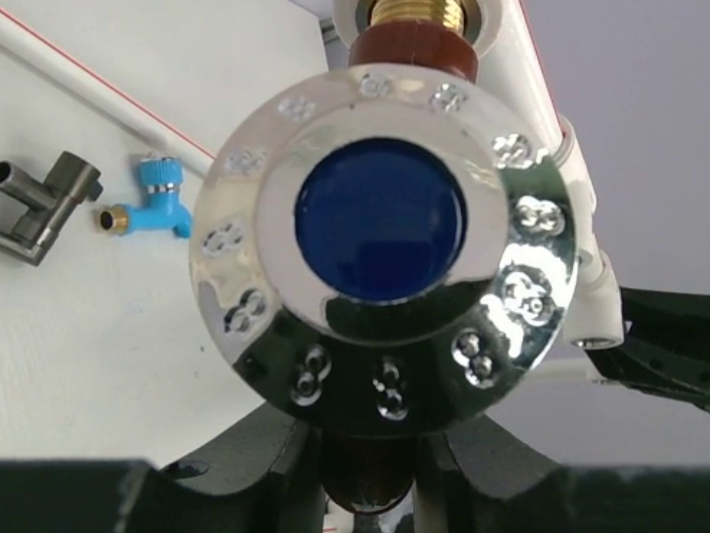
Query: Suppose a detector swapped the horizontal pixel positions of the blue faucet at (160, 173) and the shiny blue-capped knob at (380, 206), with x growing rightward. Would the x-value it gives the shiny blue-capped knob at (380, 206) be too small or too large?
a: too large b: too small
Result: b
Query: If I stand where the camera is, which way do I move my hand to go from the blue faucet at (160, 173) to the shiny blue-capped knob at (380, 206), left or right?
a: left b: right
Result: b
Query: Assuming they are the same real size, which would fill less of this camera's frame, the shiny blue-capped knob at (380, 206) or the blue faucet at (160, 173)?
a: the blue faucet b: the shiny blue-capped knob
Result: a
Query: If the camera fired its flash, would the blue faucet at (160, 173) catch more of that light than the shiny blue-capped knob at (380, 206)?
a: yes b: no
Result: b
